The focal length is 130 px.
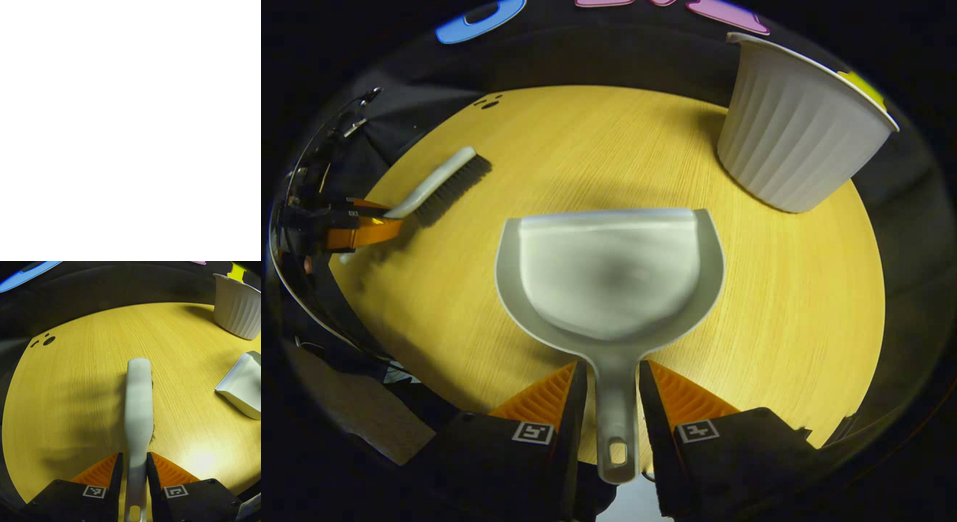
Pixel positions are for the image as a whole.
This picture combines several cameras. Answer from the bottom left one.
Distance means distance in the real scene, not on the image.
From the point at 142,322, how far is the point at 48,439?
0.404 metres

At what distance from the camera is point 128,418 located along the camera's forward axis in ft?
0.438

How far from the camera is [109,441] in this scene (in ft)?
0.594

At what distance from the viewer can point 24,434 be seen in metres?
0.197

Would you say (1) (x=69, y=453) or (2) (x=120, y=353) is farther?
(2) (x=120, y=353)

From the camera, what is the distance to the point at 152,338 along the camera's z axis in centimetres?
28.5

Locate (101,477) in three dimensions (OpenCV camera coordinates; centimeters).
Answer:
(-2.4, 8.0, 8.2)

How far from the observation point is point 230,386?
0.203 meters

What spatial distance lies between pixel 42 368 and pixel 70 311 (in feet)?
0.876

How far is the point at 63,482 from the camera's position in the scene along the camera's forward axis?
61 millimetres

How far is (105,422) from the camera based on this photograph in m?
0.198

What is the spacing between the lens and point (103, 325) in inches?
13.43

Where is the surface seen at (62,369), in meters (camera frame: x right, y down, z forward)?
(-0.157, -0.060, 0.268)

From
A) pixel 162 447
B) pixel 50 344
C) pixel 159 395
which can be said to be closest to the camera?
pixel 162 447

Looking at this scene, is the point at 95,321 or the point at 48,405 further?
the point at 95,321

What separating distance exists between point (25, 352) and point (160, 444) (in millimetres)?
537

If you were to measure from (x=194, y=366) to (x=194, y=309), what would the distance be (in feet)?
1.195
